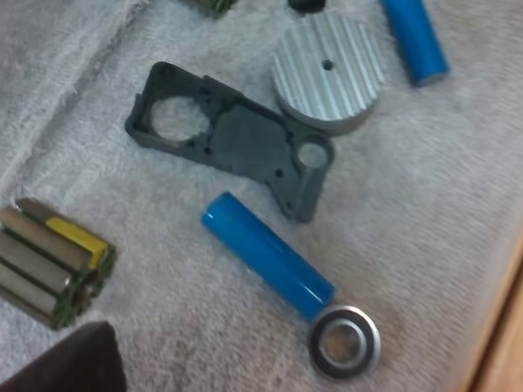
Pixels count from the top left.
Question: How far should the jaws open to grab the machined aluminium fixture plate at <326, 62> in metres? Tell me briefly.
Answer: Somewhere near 0.047 metres.

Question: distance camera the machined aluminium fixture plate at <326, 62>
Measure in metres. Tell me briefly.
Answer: About 0.243 metres.

